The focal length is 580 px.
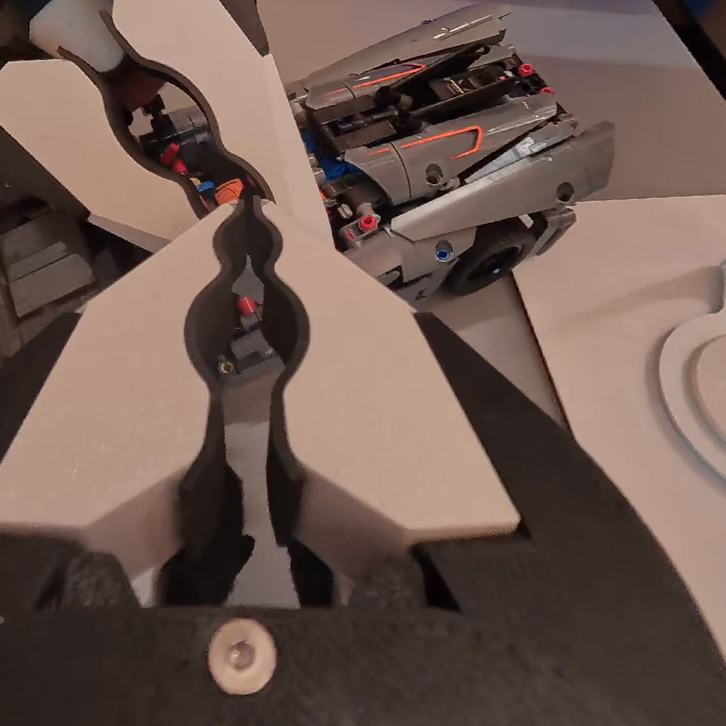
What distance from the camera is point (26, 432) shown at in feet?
0.23

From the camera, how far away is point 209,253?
104 millimetres

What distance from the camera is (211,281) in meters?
0.10

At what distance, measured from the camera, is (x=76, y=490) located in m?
0.07

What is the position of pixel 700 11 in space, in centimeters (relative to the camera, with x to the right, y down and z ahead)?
(23.2, -25.0, 41.9)

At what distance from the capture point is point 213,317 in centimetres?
9.8

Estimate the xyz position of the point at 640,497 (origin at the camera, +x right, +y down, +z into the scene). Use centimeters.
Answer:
(10.4, 4.8, 26.8)

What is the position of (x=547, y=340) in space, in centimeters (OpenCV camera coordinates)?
(8.0, -1.4, 28.7)

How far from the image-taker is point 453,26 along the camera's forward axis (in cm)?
26.5

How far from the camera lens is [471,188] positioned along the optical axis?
239mm

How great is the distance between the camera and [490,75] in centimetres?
24.8

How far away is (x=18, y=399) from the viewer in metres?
0.07
